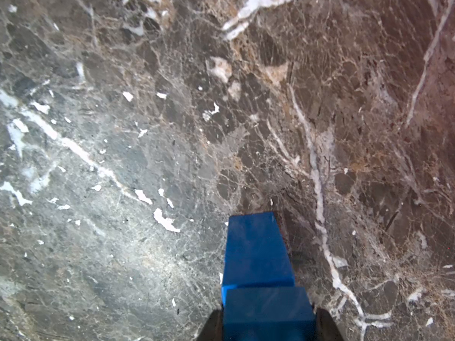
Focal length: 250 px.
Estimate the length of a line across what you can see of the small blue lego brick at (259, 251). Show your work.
Physical size: about 3.4 cm
Opposite edges: (224, 261), (284, 245)
Size in pixels = sqrt((284 - 224)^2 + (261 - 245)^2) = 62 px
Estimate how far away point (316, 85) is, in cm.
16.8
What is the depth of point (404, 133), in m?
0.181
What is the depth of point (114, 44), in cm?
15.1
